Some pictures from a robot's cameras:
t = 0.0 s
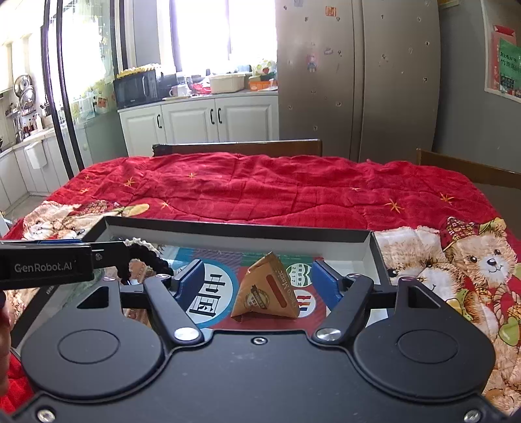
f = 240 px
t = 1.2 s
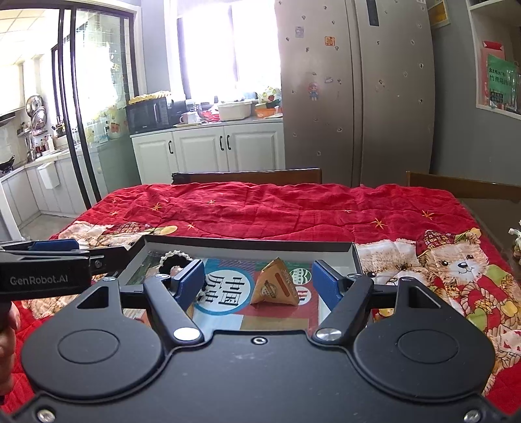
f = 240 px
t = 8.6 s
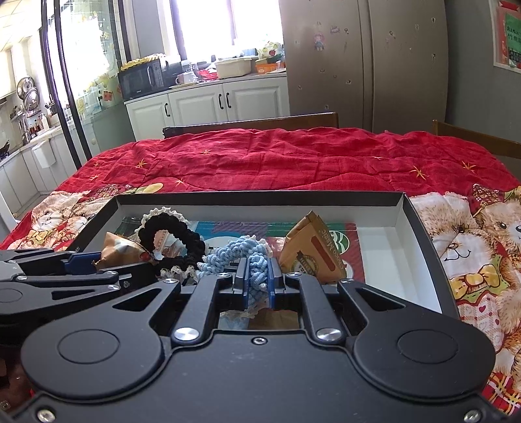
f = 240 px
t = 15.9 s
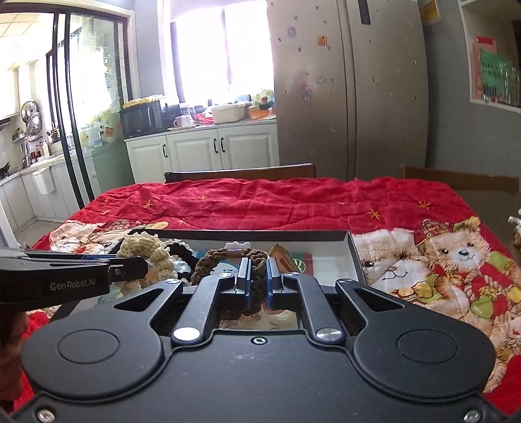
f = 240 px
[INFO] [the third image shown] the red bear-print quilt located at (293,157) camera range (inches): 14.1
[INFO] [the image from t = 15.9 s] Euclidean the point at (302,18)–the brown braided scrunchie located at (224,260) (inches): 53.6
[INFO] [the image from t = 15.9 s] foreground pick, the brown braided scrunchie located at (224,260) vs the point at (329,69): brown braided scrunchie located at (224,260)
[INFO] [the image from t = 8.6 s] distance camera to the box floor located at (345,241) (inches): 8.0
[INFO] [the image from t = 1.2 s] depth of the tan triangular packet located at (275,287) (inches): 10.0
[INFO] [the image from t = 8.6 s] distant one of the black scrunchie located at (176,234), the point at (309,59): point at (309,59)
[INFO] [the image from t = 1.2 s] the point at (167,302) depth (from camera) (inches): 2.8
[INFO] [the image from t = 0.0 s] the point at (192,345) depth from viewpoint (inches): 2.0
